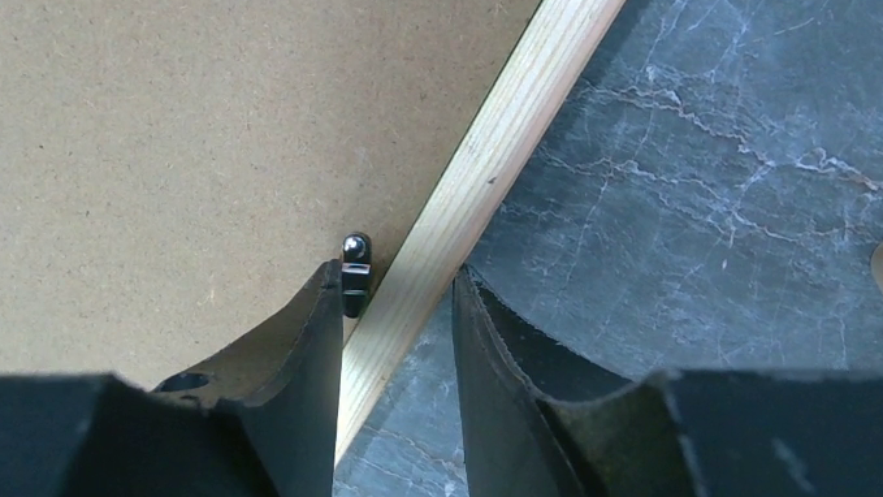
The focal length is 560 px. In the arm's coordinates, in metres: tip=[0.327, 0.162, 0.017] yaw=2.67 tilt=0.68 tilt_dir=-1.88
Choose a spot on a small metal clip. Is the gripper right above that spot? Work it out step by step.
Small metal clip: at (356, 275)
Going straight down, the gripper lands at: (401, 273)
Error right in the image ≈ -0.011 m
Error up in the image ≈ 0.000 m
Image right, in the arm's axes = (cos(yaw), sin(yaw)) = (cos(2.67), sin(2.67)) = (-0.891, 0.454)
Image up, in the arm's axes = (-sin(yaw), cos(yaw)) = (-0.454, -0.891)
Move = error right × image right + error up × image up = -0.011 × (-0.891, 0.454) + 0.000 × (-0.454, -0.891) = (0.010, -0.005) m
Goal = tip + move = (0.327, 0.162) + (0.010, -0.005) = (0.337, 0.157) m
Distance to move = √(0.010² + (-0.005)²) = 0.011 m
Lined up (within 0.02 m)? 0.011 < 0.02, so yes
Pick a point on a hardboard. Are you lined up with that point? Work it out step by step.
Hardboard: at (176, 77)
Going straight down, the gripper lands at: (401, 273)
Error right in the image ≈ -0.059 m
Error up in the image ≈ 0.051 m
Image right, in the arm's axes = (cos(yaw), sin(yaw)) = (cos(2.67), sin(2.67)) = (-0.891, 0.454)
Image up, in the arm's axes = (-sin(yaw), cos(yaw)) = (-0.454, -0.891)
Move = error right × image right + error up × image up = -0.059 × (-0.891, 0.454) + 0.051 × (-0.454, -0.891) = (0.029, -0.072) m
Goal = tip + move = (0.327, 0.162) + (0.029, -0.072) = (0.356, 0.090) m
Distance to move = √(0.029² + (-0.072)²) = 0.078 m
Lined up (within 0.02 m)? 0.078 ≥ 0.02, so no
